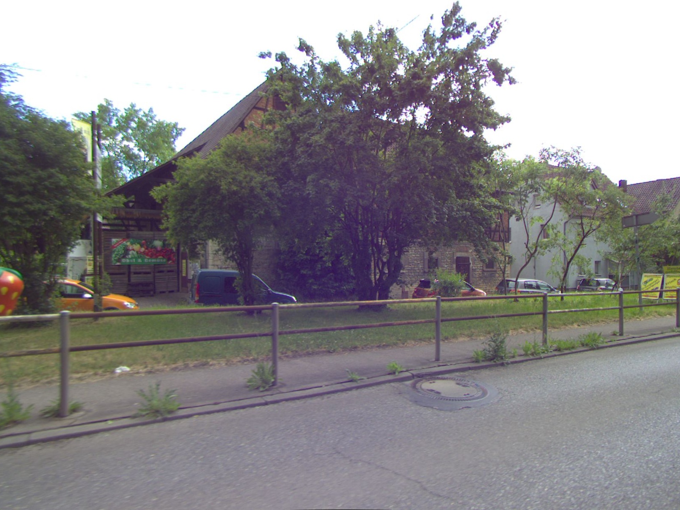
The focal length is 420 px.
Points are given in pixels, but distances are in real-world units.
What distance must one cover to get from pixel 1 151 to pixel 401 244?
8861mm

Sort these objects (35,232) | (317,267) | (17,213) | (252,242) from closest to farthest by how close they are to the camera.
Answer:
1. (17,213)
2. (35,232)
3. (252,242)
4. (317,267)

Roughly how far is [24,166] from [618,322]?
473 inches

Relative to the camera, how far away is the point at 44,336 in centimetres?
702

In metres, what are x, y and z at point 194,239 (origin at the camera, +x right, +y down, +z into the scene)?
(-3.22, -0.33, 9.32)

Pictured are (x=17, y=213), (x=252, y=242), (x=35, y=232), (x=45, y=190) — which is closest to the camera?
(x=17, y=213)

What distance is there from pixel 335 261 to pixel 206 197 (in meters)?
12.5

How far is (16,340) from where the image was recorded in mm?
6929

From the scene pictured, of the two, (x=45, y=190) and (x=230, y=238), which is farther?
(x=230, y=238)

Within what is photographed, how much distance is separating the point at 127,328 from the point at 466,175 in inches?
426

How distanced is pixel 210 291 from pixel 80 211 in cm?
654

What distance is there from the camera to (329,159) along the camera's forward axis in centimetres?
892

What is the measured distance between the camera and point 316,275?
859 inches

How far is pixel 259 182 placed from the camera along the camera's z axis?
944 centimetres

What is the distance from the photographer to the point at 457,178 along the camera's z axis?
11.9m

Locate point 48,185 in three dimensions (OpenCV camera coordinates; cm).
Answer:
(-525, -121, 762)

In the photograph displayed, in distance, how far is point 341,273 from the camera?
2175 centimetres

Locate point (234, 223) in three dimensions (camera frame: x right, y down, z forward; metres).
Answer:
(-2.52, -0.73, 10.09)

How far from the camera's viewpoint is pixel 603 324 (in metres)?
9.77

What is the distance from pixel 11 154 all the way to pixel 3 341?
305 centimetres

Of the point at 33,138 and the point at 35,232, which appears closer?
the point at 33,138

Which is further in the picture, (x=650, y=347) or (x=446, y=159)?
(x=446, y=159)

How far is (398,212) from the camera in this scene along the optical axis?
11544 millimetres
